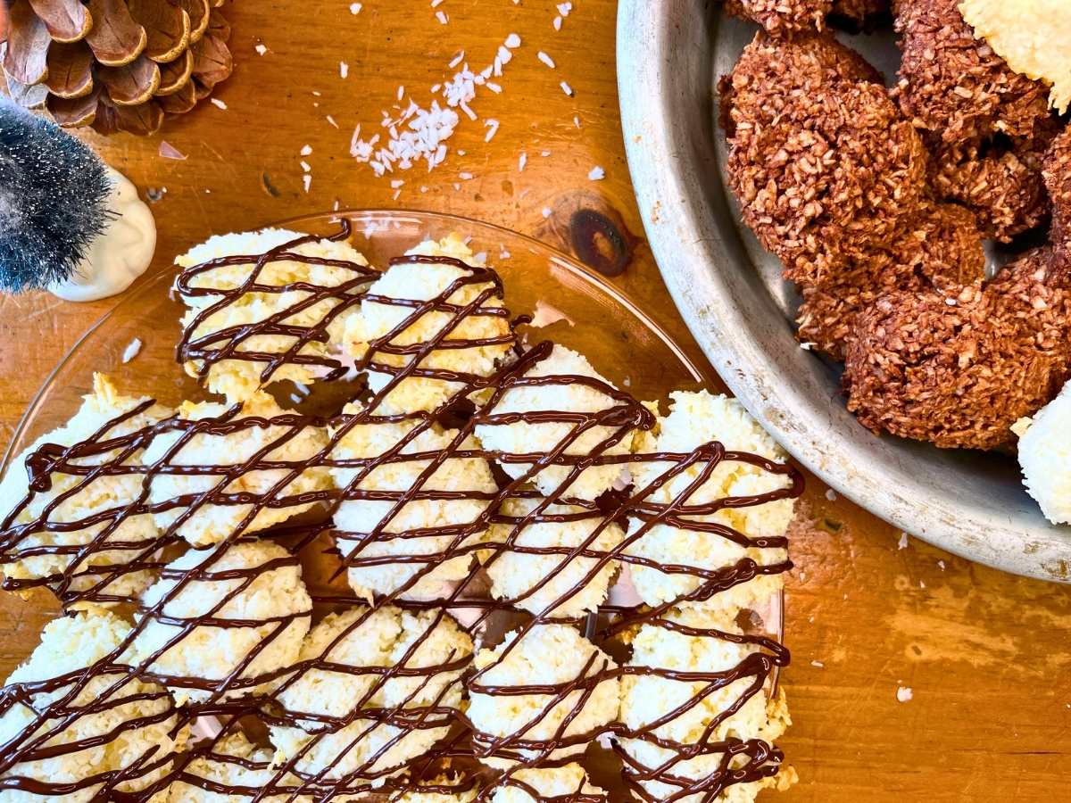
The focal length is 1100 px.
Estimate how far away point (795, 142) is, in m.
0.268
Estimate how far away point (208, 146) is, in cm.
31.4
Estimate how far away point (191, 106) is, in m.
0.308
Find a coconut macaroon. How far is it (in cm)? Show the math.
Pixel: (718, 485)
Edge pixels: (697, 603), (714, 397)
Size in pixels = √((714 - 697)² + (603 - 397)²) = 207 px
Physical size ≈ 5.4 cm
Depth = focal length × physical size / size in pixels = 1100 × 5.4 / 207 = 28.7 cm
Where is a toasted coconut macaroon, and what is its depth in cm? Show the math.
Pixel: (816, 152)
Edge pixels: (776, 41), (850, 248)
Size in pixels = √((850 - 776)² + (248 - 41)²) = 220 px
Physical size ≈ 5.4 cm
Depth = focal length × physical size / size in pixels = 1100 × 5.4 / 220 = 27.0 cm
